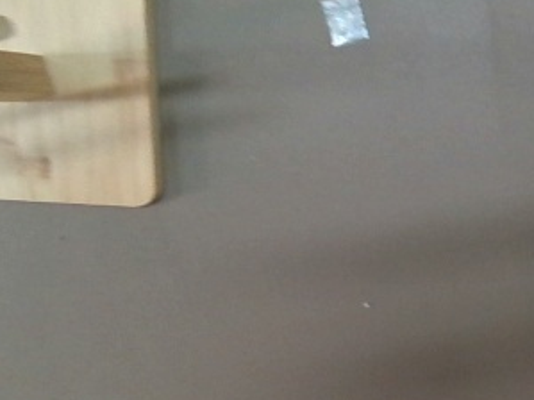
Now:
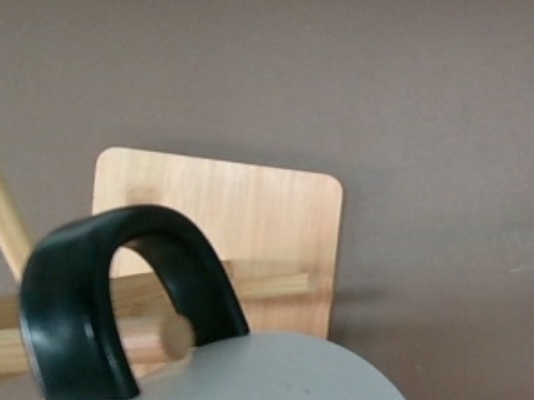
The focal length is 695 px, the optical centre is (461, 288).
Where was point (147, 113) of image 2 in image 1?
out of view
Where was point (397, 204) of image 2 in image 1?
out of view
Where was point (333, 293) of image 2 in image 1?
[153, 85]
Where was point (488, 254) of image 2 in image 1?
[309, 29]
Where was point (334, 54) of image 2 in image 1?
out of view
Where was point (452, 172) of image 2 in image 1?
out of view
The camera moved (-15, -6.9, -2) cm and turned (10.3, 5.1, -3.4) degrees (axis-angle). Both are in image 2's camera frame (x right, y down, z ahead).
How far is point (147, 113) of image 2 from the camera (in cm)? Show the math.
In image 1: out of view, so can't triangulate
Depth by eye: about 45.8 cm
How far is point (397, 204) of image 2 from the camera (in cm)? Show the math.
In image 1: out of view, so can't triangulate
Depth by eye: about 47.3 cm
